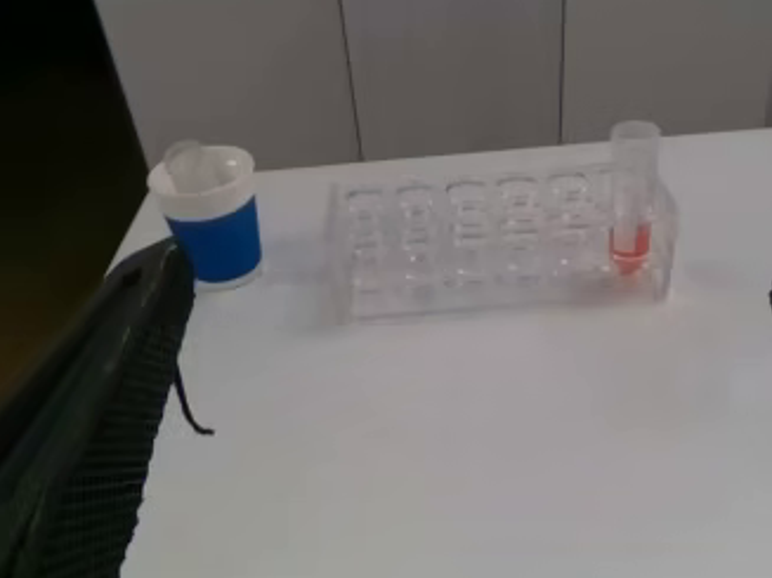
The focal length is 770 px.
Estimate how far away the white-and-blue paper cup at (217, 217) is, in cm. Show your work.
Actual size ~ 6.2 cm
Edges: (175, 233), (255, 203)
Size in the image = sqrt((255 - 175)**2 + (233 - 203)**2) = 85 px
Depth = focal length * actual size / size in the image = 770 * 6.2 / 85 = 56.2 cm
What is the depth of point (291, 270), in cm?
60.7
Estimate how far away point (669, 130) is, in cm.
133.3
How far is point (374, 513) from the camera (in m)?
0.418
